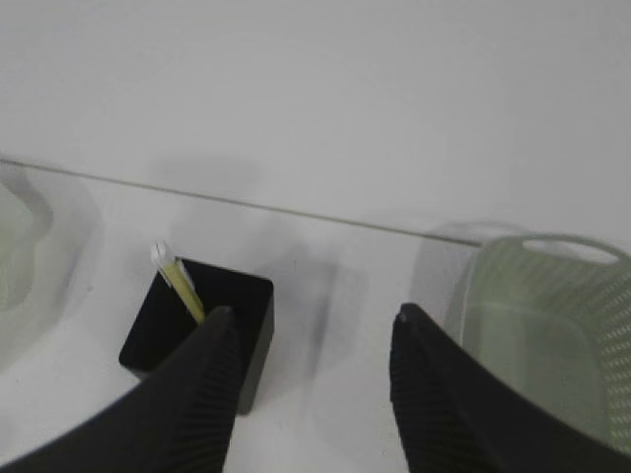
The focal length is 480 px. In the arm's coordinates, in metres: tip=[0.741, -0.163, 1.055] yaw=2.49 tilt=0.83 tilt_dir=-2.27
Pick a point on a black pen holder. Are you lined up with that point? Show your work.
Black pen holder: at (160, 328)
Going straight down, the gripper lands at: (289, 390)
Gap right in the image ≈ -0.084 m
Gap up in the image ≈ 0.035 m
Image right, in the arm's axes = (cos(yaw), sin(yaw)) = (cos(2.49), sin(2.49)) = (-0.795, 0.606)
Image up, in the arm's axes = (-sin(yaw), cos(yaw)) = (-0.606, -0.795)
Move = gap right × image right + gap up × image up = -0.084 × (-0.795, 0.606) + 0.035 × (-0.606, -0.795) = (0.046, -0.079) m
Target = tip + move = (0.741, -0.163) + (0.046, -0.079) = (0.787, -0.242) m
Length of the move = √(0.046² + (-0.079)²) = 0.091 m
Lined up (within 0.02 m)? 0.091 ≥ 0.02, so no
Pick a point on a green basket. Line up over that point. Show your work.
Green basket: at (542, 315)
Going straight down, the gripper lands at: (289, 390)
Gap right in the image ≈ 0.217 m
Gap up in the image ≈ 0.059 m
Image right, in the arm's axes = (cos(yaw), sin(yaw)) = (cos(2.49), sin(2.49)) = (-0.795, 0.606)
Image up, in the arm's axes = (-sin(yaw), cos(yaw)) = (-0.606, -0.795)
Move = gap right × image right + gap up × image up = 0.217 × (-0.795, 0.606) + 0.059 × (-0.606, -0.795) = (-0.208, 0.085) m
Target = tip + move = (0.741, -0.163) + (-0.208, 0.085) = (0.533, -0.078) m
Length of the move = √((-0.208)² + 0.085²) = 0.225 m
Lined up before moving (within 0.02 m)? 0.225 ≥ 0.02, so no
